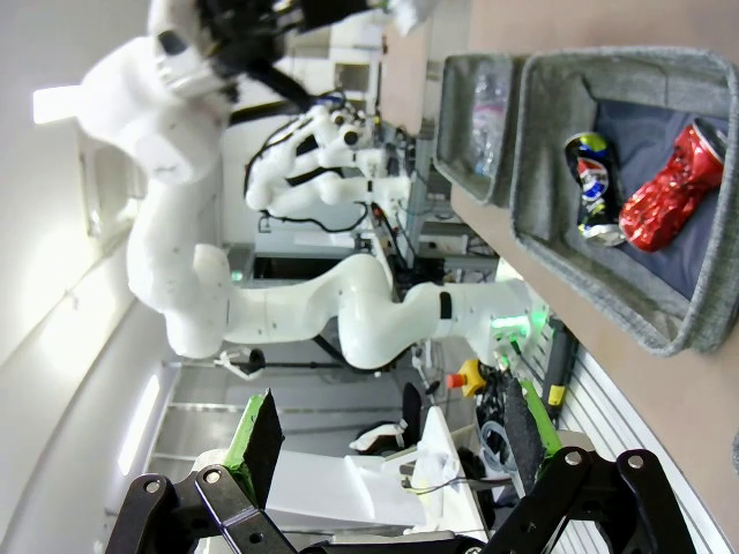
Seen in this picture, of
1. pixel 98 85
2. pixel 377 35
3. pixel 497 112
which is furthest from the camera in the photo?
pixel 377 35

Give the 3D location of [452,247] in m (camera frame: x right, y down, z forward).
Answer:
(0.496, -0.231, 2.443)

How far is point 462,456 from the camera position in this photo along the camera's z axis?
154.4 cm

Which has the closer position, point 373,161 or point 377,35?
point 373,161

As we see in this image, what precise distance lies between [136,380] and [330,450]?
172.2 centimetres

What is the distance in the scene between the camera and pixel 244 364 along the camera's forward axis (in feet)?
6.773

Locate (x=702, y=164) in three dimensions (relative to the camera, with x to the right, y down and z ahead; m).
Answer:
(0.240, -0.088, 0.225)

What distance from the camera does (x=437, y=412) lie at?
44.03 inches

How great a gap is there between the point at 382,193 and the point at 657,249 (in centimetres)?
165.2

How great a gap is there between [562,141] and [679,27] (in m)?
0.208

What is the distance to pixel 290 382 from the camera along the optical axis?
13.293 feet

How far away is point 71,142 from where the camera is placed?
1910mm

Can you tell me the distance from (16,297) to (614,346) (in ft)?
7.267

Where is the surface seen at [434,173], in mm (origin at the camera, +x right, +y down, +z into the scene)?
(312, -527, 1904)

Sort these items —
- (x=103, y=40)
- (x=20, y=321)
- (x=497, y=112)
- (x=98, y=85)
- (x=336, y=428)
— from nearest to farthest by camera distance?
(x=98, y=85), (x=497, y=112), (x=20, y=321), (x=103, y=40), (x=336, y=428)

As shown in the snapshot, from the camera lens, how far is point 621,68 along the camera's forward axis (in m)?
0.321

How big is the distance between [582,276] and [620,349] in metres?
0.102

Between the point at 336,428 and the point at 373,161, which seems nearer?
the point at 373,161

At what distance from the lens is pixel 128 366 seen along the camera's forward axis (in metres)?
2.712

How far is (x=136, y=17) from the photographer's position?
239.8 centimetres

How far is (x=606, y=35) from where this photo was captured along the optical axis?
14.53 inches

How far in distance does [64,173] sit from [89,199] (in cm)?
31.6

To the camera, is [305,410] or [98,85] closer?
[98,85]
